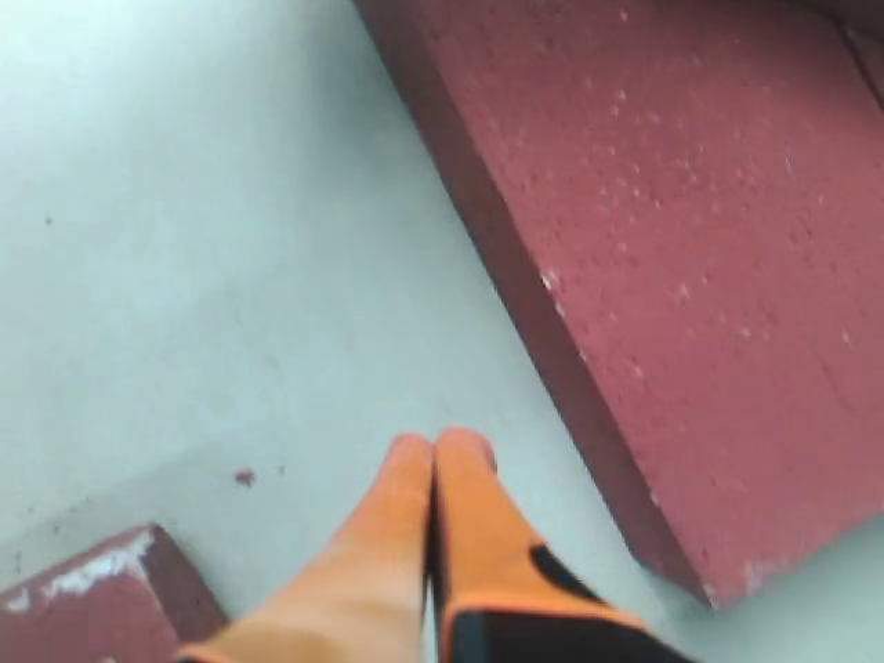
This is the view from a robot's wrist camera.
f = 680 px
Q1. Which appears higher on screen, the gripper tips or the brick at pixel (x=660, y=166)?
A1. The brick at pixel (x=660, y=166)

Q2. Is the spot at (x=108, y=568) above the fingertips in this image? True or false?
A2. False

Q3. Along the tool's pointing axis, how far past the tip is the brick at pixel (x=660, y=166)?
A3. 9.0cm

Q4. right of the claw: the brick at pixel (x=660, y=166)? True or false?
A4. True

